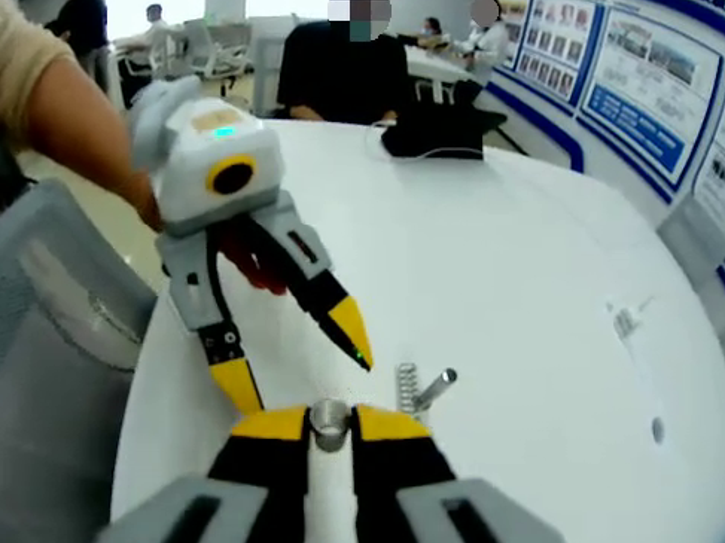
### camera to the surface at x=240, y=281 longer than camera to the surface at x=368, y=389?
yes

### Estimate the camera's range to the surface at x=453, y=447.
I'd say 0.221 metres.

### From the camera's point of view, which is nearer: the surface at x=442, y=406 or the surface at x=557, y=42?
The surface at x=442, y=406 is closer to the camera.

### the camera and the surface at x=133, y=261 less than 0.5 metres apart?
no

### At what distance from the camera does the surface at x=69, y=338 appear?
Estimated at 0.182 metres.

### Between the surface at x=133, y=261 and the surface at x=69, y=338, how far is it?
Best guess: 1.344 metres.

